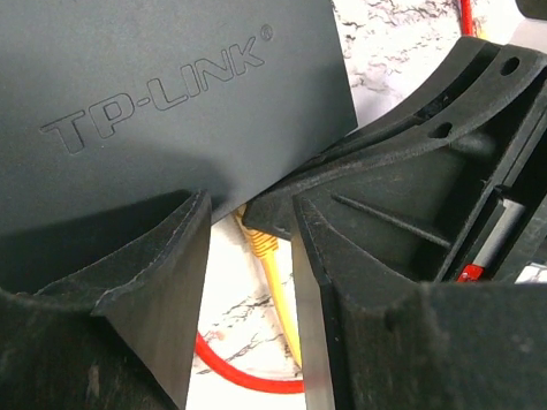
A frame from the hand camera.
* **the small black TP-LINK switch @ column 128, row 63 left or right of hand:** left
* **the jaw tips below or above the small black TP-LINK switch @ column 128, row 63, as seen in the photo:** below
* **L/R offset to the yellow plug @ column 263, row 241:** right: 0.4 centimetres
